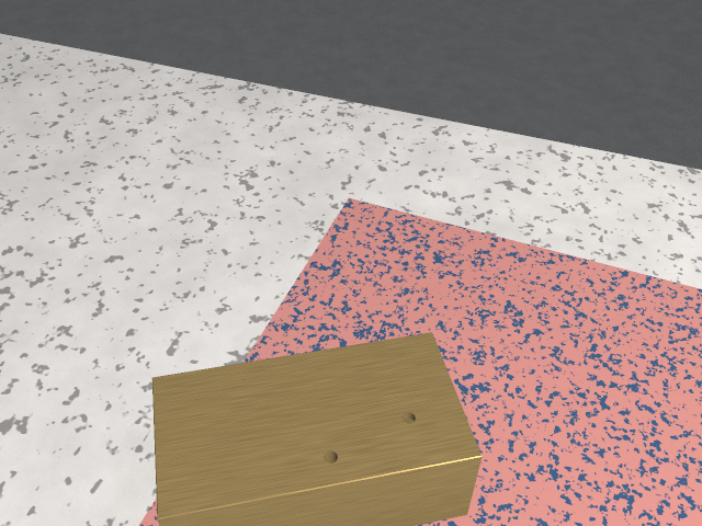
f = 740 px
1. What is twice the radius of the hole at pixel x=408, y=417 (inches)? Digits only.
0.3
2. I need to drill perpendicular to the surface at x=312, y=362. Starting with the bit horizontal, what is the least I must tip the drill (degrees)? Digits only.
90
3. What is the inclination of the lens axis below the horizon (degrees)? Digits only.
43
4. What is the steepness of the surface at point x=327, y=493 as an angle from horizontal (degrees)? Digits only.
90
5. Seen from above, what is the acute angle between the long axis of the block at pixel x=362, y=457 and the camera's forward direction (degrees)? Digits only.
76
